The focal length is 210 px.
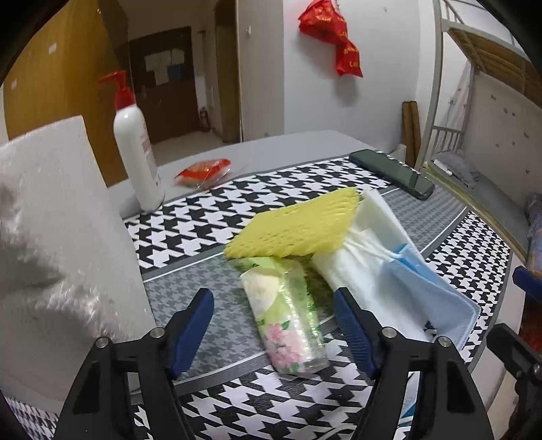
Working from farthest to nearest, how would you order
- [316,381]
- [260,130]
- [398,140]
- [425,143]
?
[398,140] → [260,130] → [425,143] → [316,381]

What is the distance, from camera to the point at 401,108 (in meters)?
1.486

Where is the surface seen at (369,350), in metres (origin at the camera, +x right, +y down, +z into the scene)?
(0.037, 0.044, 0.065)

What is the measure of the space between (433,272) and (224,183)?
27.7cm

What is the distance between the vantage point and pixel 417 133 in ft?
5.207

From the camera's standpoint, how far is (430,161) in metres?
1.039

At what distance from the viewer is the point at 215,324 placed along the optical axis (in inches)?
5.77

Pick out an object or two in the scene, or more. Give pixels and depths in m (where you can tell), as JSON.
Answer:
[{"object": "yellow foam net", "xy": [294, 224]}, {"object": "red snack packet", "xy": [204, 169], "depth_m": 0.285}, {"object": "large white foam block", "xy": [57, 257]}, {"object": "pump bottle", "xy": [137, 158], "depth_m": 0.203}]

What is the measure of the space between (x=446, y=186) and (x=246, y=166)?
1.268 meters

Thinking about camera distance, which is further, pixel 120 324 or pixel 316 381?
pixel 316 381

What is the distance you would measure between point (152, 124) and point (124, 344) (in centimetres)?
384.2

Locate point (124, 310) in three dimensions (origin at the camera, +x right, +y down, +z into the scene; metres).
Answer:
(-0.085, 0.043, 0.092)

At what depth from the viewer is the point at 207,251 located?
0.202 m

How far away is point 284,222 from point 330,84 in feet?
4.686

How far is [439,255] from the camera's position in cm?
18.7

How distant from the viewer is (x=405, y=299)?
12.1cm

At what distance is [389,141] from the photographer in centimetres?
169.7

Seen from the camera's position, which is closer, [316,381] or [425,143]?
[316,381]
